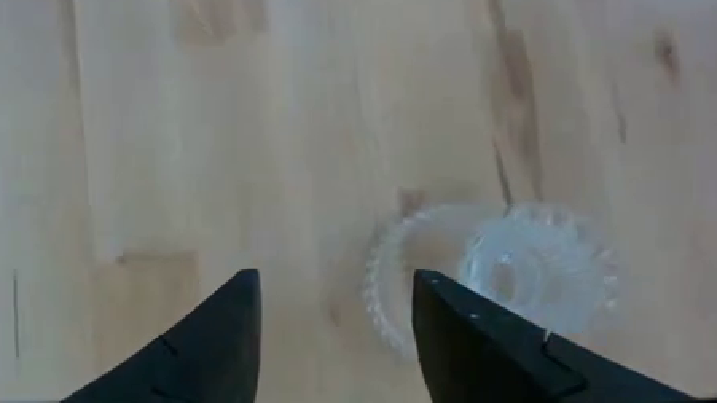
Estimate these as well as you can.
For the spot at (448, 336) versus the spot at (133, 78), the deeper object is the spot at (133, 78).
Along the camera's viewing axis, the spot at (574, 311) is 22.3 centimeters out.
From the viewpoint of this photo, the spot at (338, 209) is 22.0 centimeters away.
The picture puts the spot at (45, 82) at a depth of 21.7 centimeters.
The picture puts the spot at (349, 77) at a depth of 23.0 centimeters.
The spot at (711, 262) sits 23.2 centimeters from the camera.
